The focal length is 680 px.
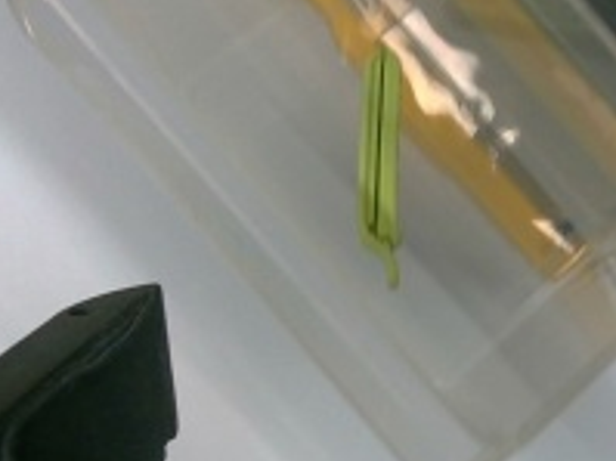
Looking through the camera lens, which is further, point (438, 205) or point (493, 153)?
point (438, 205)

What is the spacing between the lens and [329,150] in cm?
31.7

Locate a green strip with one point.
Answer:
(379, 159)

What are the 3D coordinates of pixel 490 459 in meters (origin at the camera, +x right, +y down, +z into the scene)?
(0.031, 0.038, 0.107)

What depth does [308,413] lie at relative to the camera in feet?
0.97

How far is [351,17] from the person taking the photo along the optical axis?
0.31 m

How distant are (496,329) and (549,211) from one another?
0.198 feet

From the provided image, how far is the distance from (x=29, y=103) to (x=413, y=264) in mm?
182

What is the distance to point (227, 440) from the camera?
0.29 m

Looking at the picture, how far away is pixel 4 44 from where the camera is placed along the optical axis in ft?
1.07

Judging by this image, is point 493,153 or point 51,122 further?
point 51,122

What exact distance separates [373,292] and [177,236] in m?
0.09

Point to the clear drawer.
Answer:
[428, 208]

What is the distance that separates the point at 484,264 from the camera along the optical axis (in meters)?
0.31

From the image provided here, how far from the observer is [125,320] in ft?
0.28

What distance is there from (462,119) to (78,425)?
24.6 centimetres

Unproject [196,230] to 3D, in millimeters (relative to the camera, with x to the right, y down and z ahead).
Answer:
(-47, 0, 311)

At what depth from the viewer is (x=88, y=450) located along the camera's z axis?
0.247ft
